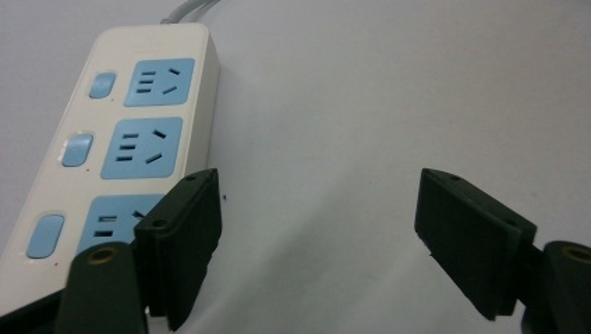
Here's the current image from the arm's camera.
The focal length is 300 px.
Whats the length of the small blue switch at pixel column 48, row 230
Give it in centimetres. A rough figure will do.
2 cm.

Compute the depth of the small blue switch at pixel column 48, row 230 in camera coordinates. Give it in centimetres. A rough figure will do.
13 cm.

